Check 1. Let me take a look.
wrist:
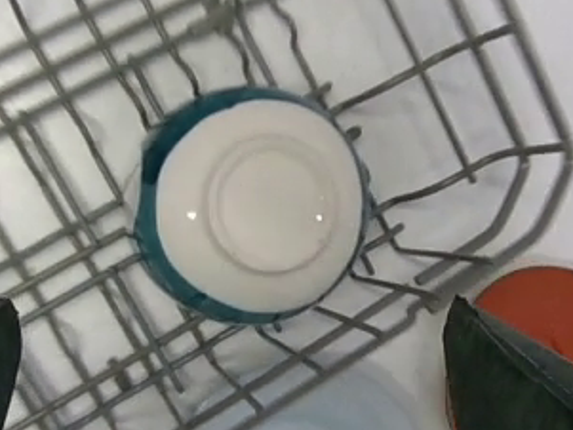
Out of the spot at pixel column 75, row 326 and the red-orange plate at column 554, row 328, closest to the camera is the spot at pixel column 75, row 326.
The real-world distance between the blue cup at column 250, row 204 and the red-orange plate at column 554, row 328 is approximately 22 cm.
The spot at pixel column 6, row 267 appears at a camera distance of 35 cm.
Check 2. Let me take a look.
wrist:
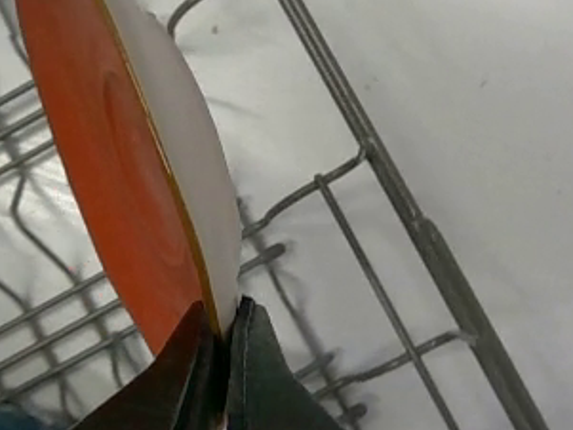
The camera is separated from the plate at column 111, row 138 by 18 cm.
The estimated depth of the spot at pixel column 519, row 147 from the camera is 37 cm.
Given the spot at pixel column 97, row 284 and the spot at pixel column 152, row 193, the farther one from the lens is the spot at pixel column 97, row 284.
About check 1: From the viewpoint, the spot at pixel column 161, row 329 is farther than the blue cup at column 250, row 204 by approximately 6 cm.
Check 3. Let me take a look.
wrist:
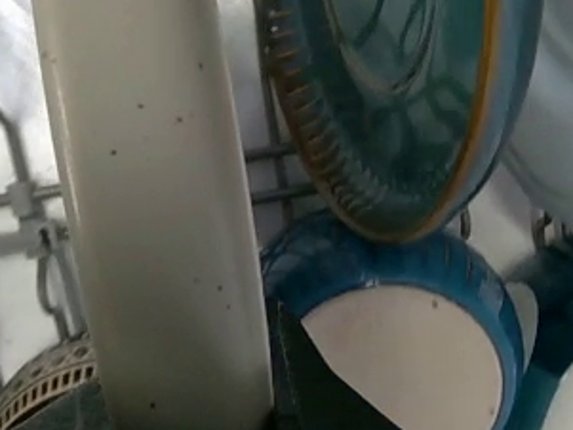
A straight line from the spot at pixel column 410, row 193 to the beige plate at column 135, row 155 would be 11 cm long.
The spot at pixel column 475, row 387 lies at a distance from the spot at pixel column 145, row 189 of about 15 cm.
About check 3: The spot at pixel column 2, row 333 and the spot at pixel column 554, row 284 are 19 cm apart.
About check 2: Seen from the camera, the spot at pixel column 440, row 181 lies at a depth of 37 cm.
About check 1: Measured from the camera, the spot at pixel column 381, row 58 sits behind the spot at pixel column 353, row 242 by 7 cm.
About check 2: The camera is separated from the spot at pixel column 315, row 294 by 36 cm.
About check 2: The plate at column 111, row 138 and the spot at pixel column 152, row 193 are 2 cm apart.
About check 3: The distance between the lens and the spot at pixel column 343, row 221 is 21 cm.
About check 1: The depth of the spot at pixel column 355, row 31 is 40 cm.
